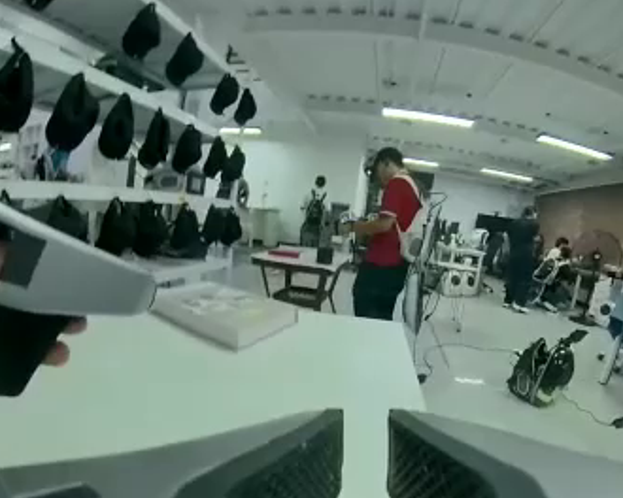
Prompt: Answer this for the image: pixel (297, 166) closer to the camera than pixel (508, 348)? Write 1 for yes and 0 for no.
Response: 0

Prompt: please estimate depth for pixel (150, 200)
Roughly is fine.
Response: 1.3 meters.

Prompt: Has pixel (506, 23) got more than 0.7 meters of space between it and the camera? Write 1 for yes and 0 for no.
Response: 1

Prompt: Estimate the real-world distance between pixel (178, 40) and pixel (506, 23). Roughly is fine.
Response: 2.5 meters.

Prompt: Quick sanity check: pixel (478, 410) more than 0.8 meters out from the camera? Write 1 for yes and 0 for no.
Response: 1

Prompt: Give me the depth of pixel (184, 272). Roughly is fine.
Response: 1.6 meters.

Prompt: Say the depth of pixel (178, 40). Roughly is fine.
Response: 1.3 meters.

